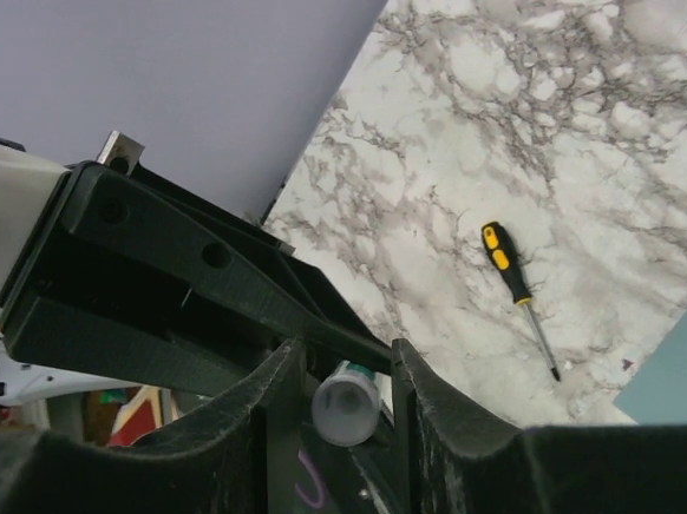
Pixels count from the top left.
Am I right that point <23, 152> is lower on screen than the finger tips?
no
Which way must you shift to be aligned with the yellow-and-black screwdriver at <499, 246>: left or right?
right
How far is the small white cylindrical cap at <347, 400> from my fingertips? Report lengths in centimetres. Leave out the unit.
2.2
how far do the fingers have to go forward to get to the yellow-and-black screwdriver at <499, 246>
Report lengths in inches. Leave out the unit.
8.8
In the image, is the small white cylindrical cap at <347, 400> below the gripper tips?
yes
